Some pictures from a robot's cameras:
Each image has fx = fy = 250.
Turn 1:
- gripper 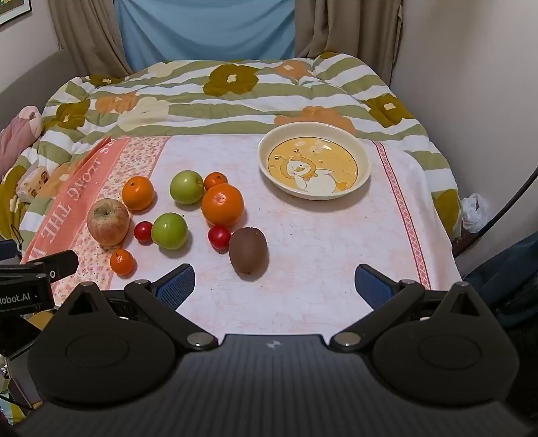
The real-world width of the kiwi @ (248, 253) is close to 50 mm.
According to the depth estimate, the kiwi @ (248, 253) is 305 mm from the camera.
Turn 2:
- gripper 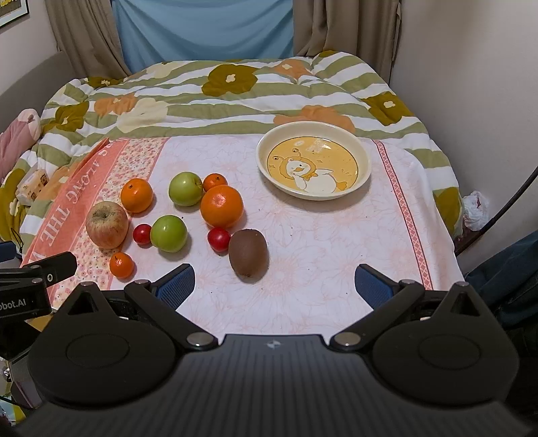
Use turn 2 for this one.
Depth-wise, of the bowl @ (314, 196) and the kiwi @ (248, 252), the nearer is the kiwi.
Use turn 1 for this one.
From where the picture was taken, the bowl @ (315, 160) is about 449 mm away.
